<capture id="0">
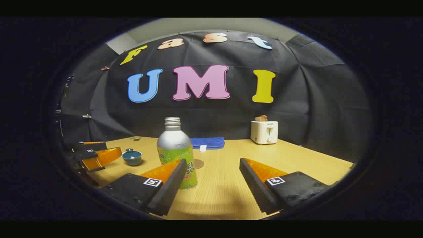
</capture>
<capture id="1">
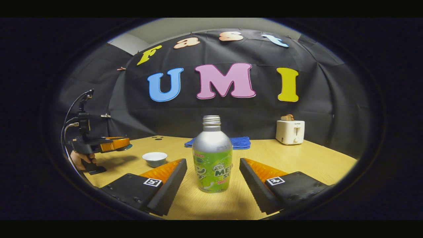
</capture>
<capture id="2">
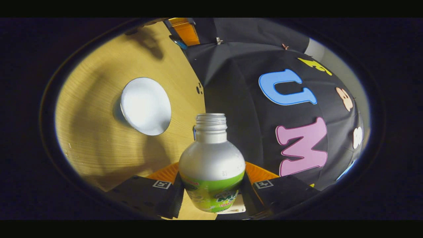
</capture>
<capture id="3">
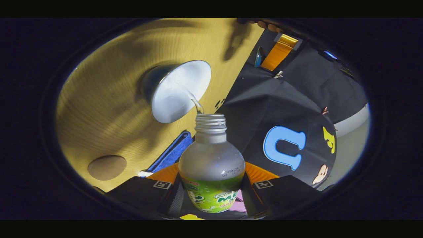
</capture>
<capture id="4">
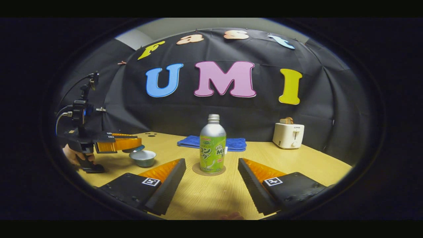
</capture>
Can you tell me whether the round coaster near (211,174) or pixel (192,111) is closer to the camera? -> the round coaster near (211,174)
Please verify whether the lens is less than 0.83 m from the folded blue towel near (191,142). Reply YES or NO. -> YES
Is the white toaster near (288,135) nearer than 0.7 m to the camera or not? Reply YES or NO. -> YES
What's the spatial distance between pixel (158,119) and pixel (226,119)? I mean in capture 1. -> 0.504 m
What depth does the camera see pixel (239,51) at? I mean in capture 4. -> 0.499 m
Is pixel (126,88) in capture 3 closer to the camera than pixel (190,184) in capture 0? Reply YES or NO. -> YES
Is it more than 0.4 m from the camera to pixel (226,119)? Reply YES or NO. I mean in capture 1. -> YES
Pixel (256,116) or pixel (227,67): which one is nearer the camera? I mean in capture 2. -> pixel (256,116)
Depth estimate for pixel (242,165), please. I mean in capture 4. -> 0.128 m
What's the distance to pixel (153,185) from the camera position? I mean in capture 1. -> 0.064 m
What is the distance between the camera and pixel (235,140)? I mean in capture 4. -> 0.553 m
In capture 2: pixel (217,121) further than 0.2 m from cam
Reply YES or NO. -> NO
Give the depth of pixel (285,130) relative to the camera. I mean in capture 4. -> 0.398 m
